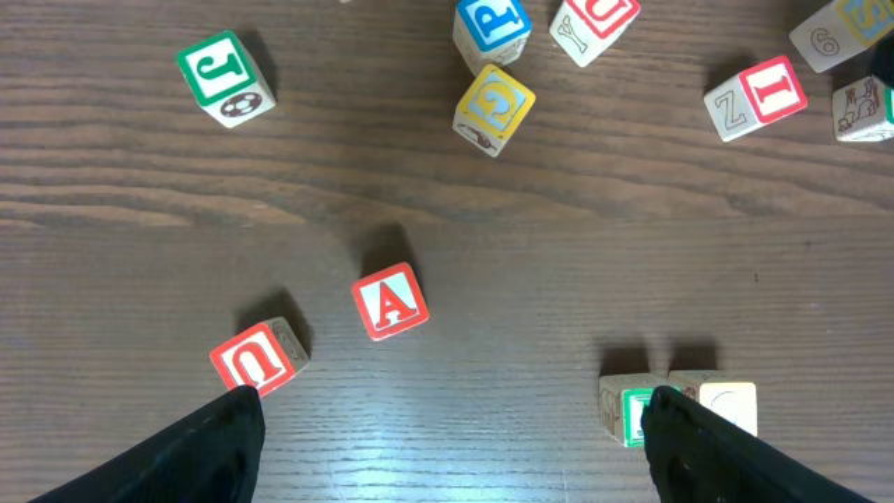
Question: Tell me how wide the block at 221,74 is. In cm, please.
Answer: 3.2

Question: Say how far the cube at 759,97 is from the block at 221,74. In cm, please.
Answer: 27.0

